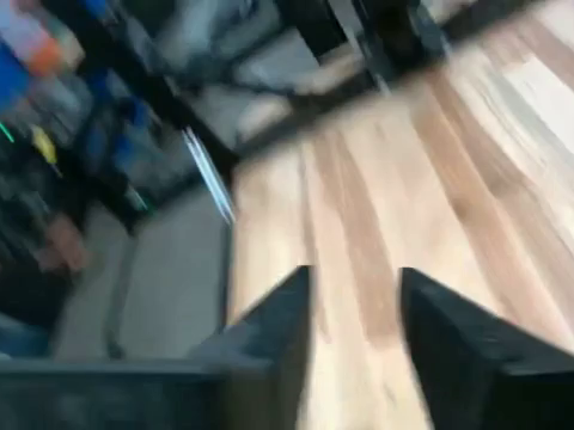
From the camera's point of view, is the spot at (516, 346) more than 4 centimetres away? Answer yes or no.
Yes.
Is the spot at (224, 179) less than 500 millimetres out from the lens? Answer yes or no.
No.
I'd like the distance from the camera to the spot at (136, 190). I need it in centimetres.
84.5 centimetres.
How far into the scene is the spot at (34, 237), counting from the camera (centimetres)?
62.8 centimetres.
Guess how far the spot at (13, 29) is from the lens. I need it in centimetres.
213.3 centimetres.
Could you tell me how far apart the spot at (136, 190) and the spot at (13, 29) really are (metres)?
1.923 metres.
